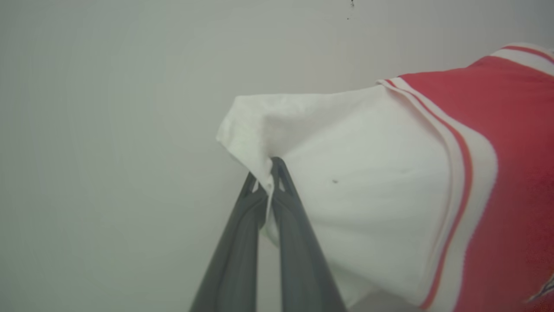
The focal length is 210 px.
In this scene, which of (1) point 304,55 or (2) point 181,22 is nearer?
(2) point 181,22

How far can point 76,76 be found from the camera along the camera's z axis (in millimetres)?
278

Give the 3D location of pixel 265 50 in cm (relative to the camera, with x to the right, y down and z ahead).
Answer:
(-1.4, -15.0, 32.3)

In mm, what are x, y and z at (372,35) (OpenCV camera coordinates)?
(157, -182, 336)

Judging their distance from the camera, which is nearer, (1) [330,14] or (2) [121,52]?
(2) [121,52]

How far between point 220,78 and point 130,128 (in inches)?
5.88

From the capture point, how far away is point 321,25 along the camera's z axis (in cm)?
32.7

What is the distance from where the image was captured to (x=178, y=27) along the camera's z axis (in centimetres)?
29.4

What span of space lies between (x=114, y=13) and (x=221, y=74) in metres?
0.160

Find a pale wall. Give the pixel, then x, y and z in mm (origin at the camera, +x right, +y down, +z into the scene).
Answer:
[108, 129], at (-237, -28, 297)

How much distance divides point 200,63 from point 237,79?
0.056 meters

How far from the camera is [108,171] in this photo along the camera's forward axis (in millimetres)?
303

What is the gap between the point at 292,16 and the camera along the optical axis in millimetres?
320

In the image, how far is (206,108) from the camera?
1.079 ft

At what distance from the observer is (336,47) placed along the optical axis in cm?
34.0

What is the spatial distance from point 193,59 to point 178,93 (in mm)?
53

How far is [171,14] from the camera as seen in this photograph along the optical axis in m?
0.289
